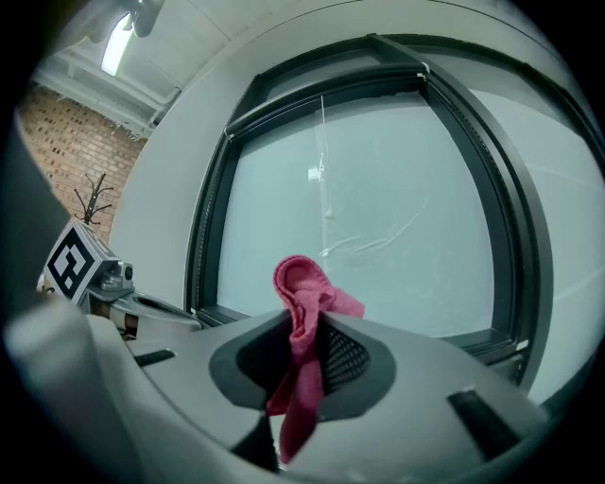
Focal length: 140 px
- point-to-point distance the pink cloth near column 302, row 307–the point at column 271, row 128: 66.5cm
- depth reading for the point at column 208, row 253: 44.5cm
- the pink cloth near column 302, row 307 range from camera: 9.4cm
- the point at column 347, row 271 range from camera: 29.1cm
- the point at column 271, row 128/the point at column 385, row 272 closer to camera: the point at column 385, row 272
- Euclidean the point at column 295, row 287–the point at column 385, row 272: 22.9cm
